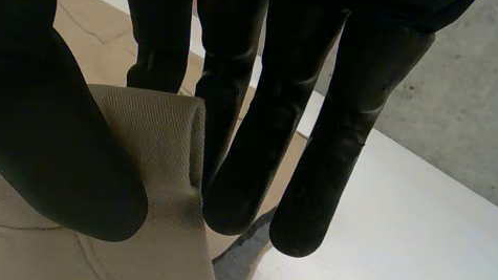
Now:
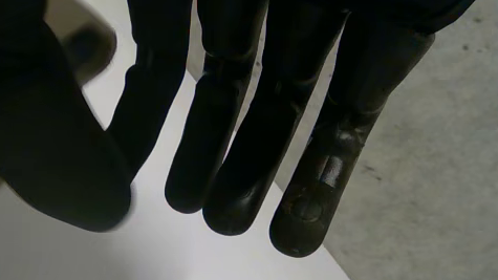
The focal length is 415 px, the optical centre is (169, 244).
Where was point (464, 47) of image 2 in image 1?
out of view
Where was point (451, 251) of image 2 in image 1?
out of view
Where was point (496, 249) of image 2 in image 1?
out of view
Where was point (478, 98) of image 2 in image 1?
out of view
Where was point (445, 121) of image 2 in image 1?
out of view
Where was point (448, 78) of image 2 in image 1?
out of view
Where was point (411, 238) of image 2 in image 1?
out of view
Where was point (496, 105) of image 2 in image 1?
out of view
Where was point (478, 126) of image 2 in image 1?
out of view
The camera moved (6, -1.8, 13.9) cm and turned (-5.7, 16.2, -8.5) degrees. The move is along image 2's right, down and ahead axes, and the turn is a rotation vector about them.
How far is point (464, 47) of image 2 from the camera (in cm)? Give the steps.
Match in image 1: out of view, so can't triangulate
Estimated depth ≈ 47.9 cm
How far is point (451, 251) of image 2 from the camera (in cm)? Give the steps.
Match in image 1: out of view, so can't triangulate
Estimated depth ≈ 56.2 cm
